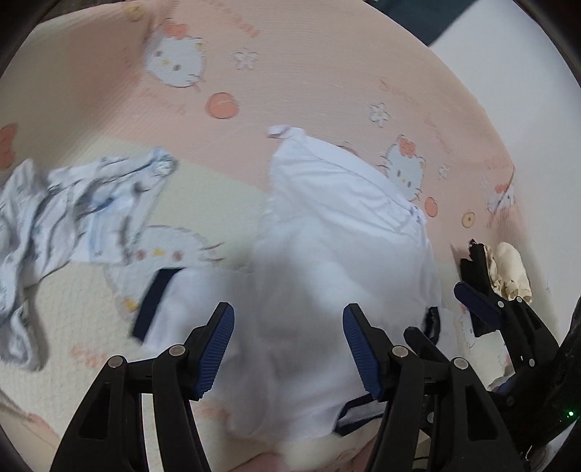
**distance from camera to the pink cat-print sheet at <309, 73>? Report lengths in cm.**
35.8

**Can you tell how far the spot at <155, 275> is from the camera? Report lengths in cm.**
18.4

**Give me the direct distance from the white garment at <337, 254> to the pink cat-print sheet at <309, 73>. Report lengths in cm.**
37.5

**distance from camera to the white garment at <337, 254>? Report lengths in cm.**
29.5

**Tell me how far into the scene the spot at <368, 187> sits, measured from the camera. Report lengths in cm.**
42.2

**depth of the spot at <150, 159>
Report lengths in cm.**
24.2

